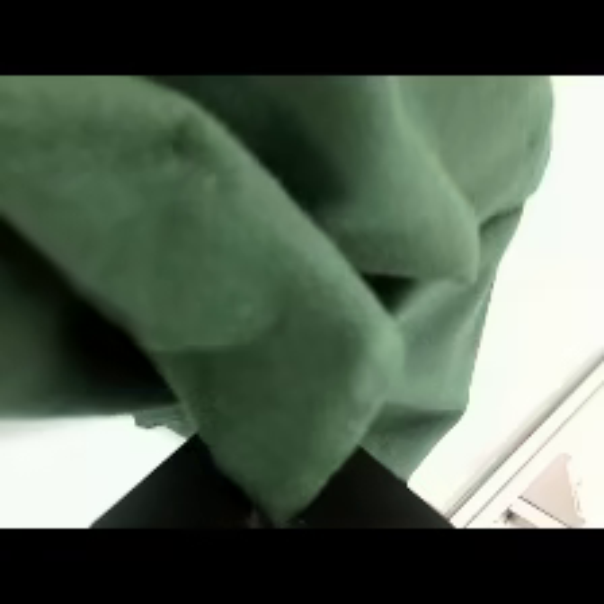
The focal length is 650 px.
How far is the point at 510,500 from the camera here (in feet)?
0.870

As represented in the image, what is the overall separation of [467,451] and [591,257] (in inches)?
3.77

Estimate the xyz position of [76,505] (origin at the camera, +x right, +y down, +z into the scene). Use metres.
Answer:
(-0.059, 0.056, 0.187)

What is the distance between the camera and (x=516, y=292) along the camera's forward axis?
0.253 m

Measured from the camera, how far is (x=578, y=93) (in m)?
0.241

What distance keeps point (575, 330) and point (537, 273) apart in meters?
0.037

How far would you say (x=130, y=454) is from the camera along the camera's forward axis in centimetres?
19.0

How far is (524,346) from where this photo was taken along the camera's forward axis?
0.861 feet

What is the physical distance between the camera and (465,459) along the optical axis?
0.261 meters

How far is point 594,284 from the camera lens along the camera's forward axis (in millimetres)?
273

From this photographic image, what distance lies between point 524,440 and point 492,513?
1.35 inches

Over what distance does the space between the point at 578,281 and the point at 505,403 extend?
0.059 m

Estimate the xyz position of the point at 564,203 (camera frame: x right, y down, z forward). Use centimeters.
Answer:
(11.1, -4.3, 25.3)

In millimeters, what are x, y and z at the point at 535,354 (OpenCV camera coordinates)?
(104, 17, 267)

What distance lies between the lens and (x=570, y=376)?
0.279m

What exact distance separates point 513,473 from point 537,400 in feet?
0.106

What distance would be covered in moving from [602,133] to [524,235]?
0.170ft

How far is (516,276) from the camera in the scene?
0.822 ft
